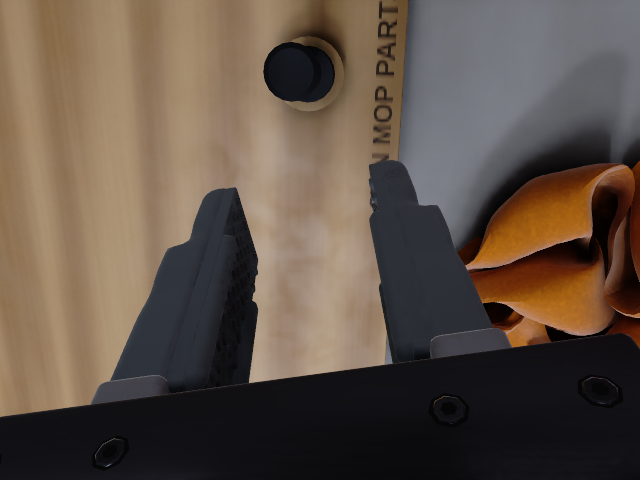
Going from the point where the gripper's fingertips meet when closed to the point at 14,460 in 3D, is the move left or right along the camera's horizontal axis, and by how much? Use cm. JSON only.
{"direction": "left", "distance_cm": 3.7}

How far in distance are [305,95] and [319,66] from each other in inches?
0.52

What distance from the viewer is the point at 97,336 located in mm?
345

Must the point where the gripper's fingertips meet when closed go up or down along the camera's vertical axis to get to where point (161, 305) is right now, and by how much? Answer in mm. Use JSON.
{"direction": "down", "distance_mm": 22}

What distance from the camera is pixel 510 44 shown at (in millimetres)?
285

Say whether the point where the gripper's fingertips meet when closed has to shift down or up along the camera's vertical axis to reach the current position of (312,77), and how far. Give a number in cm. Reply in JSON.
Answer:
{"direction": "up", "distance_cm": 4.9}

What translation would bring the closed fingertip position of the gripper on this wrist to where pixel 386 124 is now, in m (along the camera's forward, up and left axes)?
(0.140, 0.061, -0.043)

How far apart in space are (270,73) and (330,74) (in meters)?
0.107

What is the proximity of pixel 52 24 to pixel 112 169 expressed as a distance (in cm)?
8.7

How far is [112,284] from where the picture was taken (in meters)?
0.332

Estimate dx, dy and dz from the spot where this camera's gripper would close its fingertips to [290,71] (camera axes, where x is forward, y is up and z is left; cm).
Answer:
(1.8, 5.1, 0.7)

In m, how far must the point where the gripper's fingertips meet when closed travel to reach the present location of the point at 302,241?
0.165

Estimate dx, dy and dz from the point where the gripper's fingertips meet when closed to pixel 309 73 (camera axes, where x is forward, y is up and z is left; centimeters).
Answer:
(1.8, 5.0, 0.1)

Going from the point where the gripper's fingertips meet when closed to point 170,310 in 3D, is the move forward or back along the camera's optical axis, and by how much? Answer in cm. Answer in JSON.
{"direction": "back", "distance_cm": 5.3}

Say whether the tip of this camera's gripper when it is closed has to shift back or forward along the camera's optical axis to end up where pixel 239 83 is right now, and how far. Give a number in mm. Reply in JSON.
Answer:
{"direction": "forward", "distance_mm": 135}

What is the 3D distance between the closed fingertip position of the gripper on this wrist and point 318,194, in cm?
15.6

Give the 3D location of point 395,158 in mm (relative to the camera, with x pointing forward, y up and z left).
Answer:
(299, 50, -46)

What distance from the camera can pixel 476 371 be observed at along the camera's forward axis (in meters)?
0.063

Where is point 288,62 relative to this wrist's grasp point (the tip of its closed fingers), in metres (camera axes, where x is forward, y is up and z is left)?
(0.017, 0.054, 0.008)

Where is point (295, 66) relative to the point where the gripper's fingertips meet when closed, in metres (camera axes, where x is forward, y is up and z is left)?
(0.017, 0.052, 0.005)
